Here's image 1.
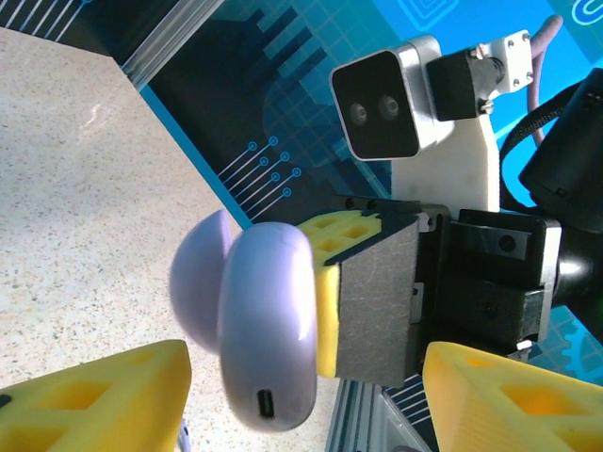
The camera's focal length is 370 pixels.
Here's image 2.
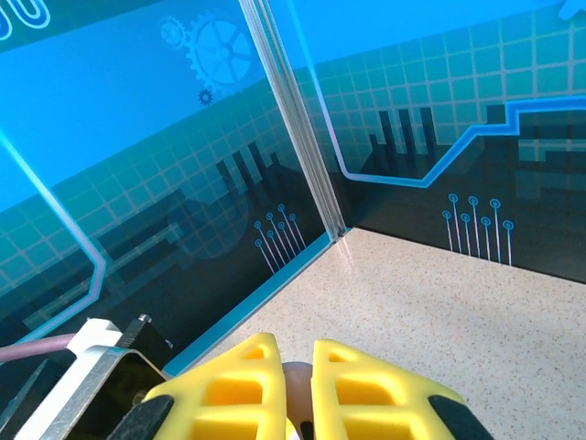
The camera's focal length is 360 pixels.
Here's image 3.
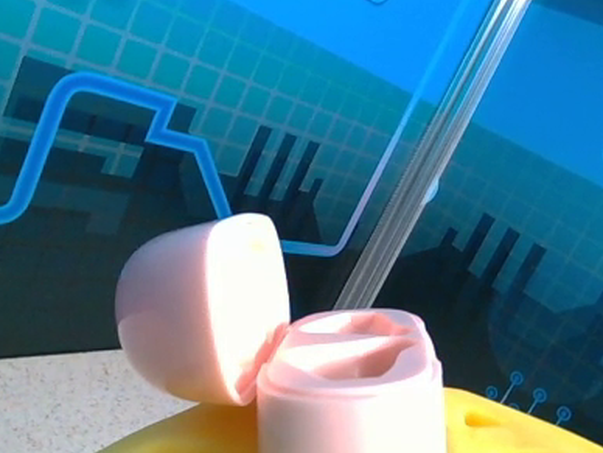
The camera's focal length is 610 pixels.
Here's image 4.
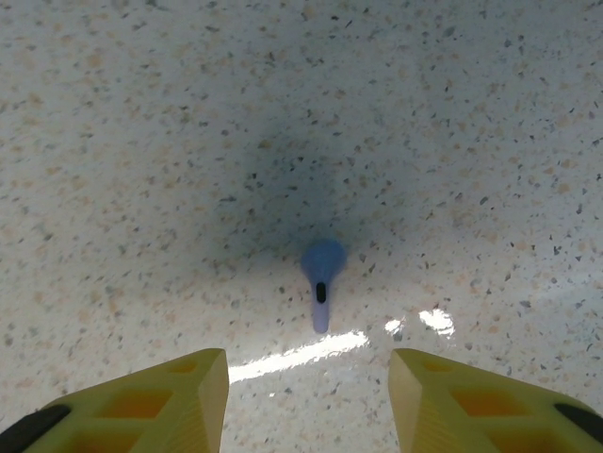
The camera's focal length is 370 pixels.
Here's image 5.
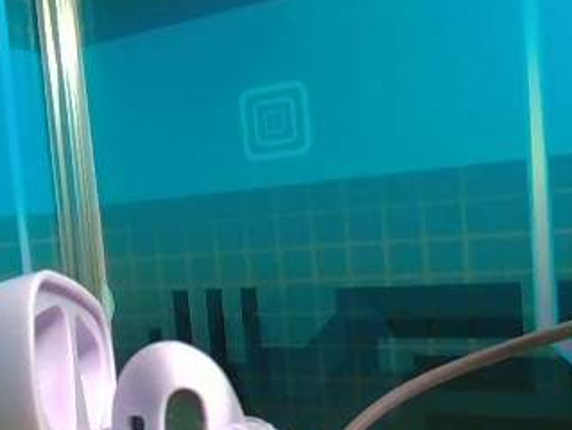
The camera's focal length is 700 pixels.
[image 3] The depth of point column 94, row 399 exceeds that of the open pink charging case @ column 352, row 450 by 22.1 in.
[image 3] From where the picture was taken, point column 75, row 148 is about 22.0 in away.
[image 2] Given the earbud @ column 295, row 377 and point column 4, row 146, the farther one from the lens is point column 4, row 146.
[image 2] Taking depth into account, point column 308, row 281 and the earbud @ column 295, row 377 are 28.3 in apart.
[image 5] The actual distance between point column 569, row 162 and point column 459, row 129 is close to 3.8 in.
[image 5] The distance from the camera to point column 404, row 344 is 27.8 in.
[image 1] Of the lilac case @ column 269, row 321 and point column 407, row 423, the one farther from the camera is point column 407, row 423.
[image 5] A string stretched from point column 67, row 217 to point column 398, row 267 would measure 15.3 in.
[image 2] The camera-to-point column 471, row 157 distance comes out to 22.9 in.
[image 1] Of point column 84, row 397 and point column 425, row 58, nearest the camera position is point column 84, row 397.
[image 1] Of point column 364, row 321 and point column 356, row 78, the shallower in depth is point column 364, row 321.
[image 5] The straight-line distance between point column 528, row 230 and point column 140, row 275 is 16.4 in.
